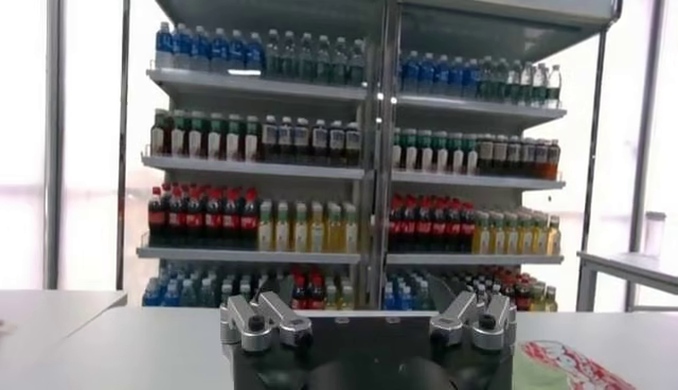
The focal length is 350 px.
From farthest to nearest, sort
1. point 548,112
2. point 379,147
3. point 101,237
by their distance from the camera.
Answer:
point 101,237 → point 548,112 → point 379,147

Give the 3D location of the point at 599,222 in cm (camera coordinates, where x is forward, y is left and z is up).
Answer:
(236.1, -177.3, -14.5)

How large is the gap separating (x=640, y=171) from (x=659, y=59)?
0.744m

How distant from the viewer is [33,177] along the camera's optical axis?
1897mm

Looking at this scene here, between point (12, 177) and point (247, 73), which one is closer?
point (247, 73)

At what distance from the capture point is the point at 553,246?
1648mm

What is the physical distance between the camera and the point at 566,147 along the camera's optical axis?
2.257m

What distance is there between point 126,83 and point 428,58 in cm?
126.1

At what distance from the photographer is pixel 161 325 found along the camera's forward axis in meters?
0.560

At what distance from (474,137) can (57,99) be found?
2219 mm

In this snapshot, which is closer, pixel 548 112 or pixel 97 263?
pixel 548 112

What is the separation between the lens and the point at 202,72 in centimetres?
142.1

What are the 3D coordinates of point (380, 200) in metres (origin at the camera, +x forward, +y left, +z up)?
(1.402, -0.166, 0.000)

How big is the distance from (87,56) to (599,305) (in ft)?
11.879

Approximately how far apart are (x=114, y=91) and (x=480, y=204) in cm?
217.3

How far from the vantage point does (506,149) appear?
5.356 feet

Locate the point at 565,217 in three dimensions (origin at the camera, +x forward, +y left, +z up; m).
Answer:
(2.284, -1.488, -0.112)

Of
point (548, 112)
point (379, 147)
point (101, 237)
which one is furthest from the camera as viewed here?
point (101, 237)

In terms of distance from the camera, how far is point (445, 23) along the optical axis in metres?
1.627

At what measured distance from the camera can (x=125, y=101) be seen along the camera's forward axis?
1.274 m

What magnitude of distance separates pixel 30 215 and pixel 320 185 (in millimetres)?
1606

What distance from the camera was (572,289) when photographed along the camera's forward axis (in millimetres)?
2344

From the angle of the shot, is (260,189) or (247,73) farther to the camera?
(260,189)
